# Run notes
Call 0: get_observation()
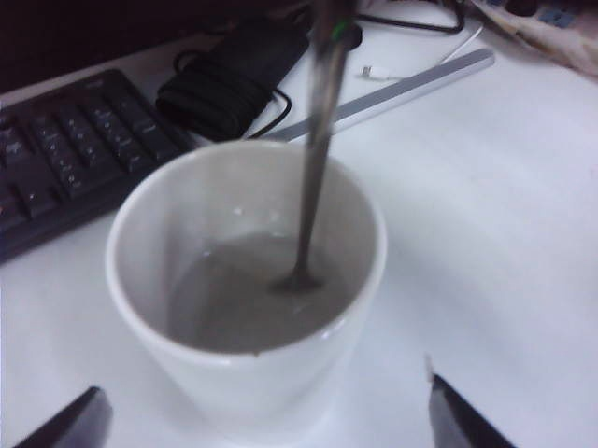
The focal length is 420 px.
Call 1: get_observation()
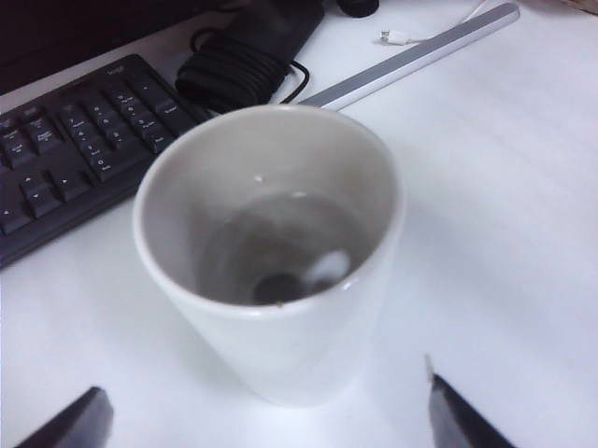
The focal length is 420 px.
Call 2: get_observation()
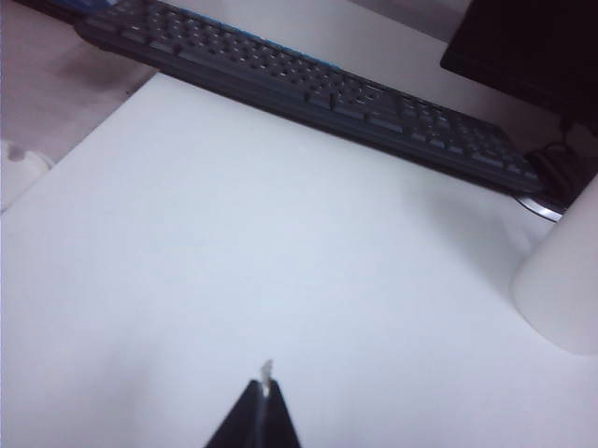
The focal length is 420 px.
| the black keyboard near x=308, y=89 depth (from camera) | 0.393 m |
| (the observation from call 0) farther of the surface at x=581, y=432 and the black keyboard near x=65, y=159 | The black keyboard near x=65, y=159 |
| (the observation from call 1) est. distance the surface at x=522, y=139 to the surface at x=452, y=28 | 0.142 m |
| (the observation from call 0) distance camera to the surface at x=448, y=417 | 0.083 m |
